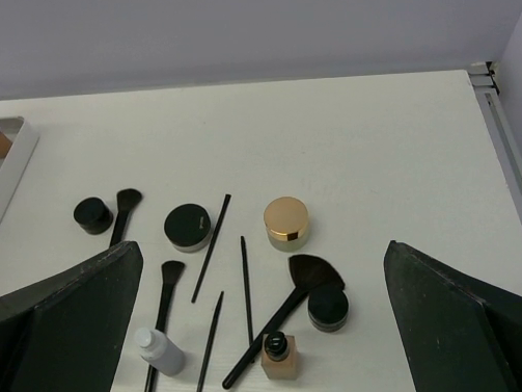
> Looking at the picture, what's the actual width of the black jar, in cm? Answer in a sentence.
The width across the black jar works out to 4.4 centimeters.
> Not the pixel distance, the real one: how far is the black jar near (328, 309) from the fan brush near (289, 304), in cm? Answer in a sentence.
Measured point to point, the black jar and the fan brush are 5.2 centimeters apart.
